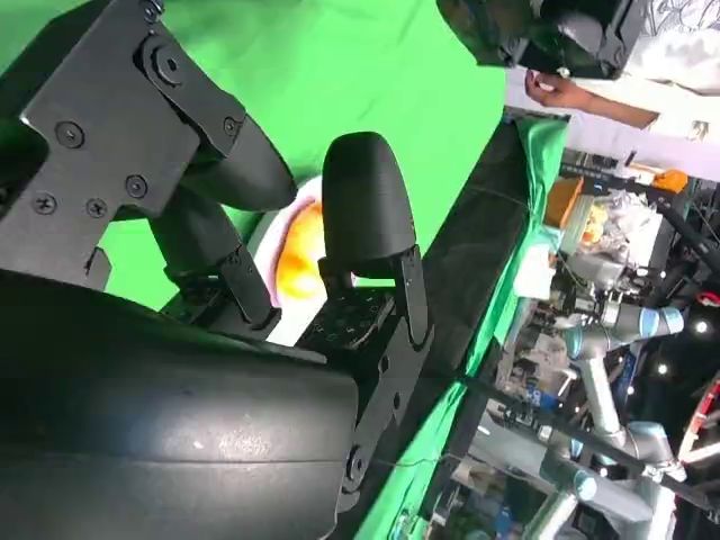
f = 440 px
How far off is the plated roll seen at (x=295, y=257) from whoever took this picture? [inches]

about 15.0in

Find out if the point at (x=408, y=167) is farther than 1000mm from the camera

no

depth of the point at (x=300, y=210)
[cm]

about 38.5cm

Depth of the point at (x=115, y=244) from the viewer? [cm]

about 25.9cm

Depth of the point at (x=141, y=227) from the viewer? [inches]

about 10.7in

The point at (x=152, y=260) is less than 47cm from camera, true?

yes

